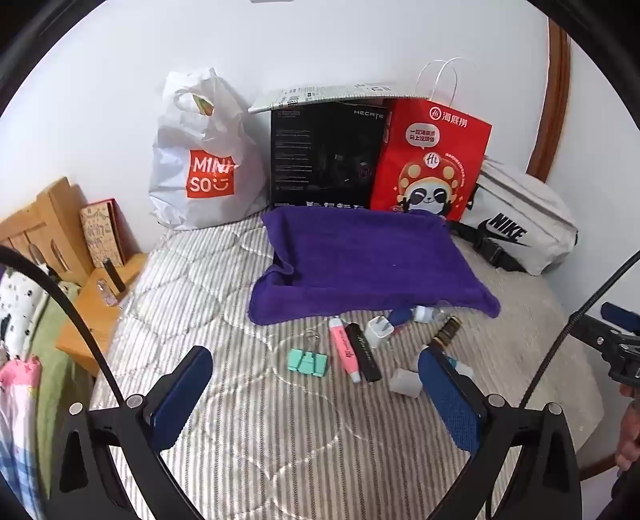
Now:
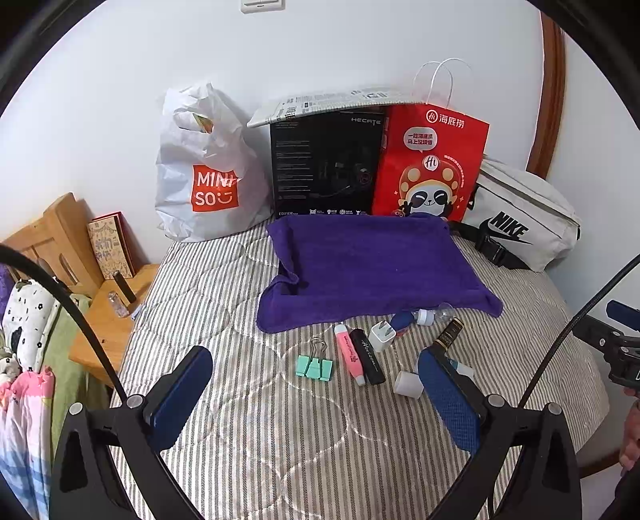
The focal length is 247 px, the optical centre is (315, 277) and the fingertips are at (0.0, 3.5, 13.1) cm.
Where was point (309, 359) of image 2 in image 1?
[302, 353]
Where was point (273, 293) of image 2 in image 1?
[266, 283]
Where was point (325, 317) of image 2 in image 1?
[320, 311]
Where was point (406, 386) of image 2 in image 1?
[403, 384]
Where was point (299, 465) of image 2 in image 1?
[289, 465]
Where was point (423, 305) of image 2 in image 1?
[421, 301]
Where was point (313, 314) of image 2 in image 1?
[307, 306]
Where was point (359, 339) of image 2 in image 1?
[355, 334]
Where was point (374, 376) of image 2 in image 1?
[370, 373]
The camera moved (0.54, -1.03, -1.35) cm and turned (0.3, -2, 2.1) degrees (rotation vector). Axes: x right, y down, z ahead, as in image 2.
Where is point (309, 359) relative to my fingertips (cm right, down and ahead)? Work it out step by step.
Match in image 1: (302, 353)
Lens distortion: small
Without the rotation = (302, 353) rotated by (-0.3, 2, -2.1) degrees = (313, 355)
Shift in x = 313 − 309 = 4 px, too small to triangulate
Depth by eye ≈ 28.4 cm
Right of the camera ≈ -0.8 cm
Down from the camera ≈ 9.8 cm
Offset = (right, down, depth) − fingertips = (-0.8, 9.8, 28.4) − (0.0, 3.5, 13.1) = (-0.8, 6.3, 15.3) cm
Between the fingers? no
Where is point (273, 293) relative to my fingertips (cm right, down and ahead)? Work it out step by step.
Match in image 1: (266, 283)
Lens distortion: small
Without the rotation = (266, 283) rotated by (-0.3, 2, -2.1) degrees = (275, 286)
Shift in y = 286 − 293 = -7 px, too small to triangulate
Depth by eye ≈ 33.4 cm
Right of the camera ≈ -5.9 cm
Down from the camera ≈ 2.1 cm
Offset = (right, down, depth) − fingertips = (-5.9, 2.1, 33.4) − (0.0, 3.5, 13.1) = (-5.9, -1.4, 20.3) cm
Between the fingers? no
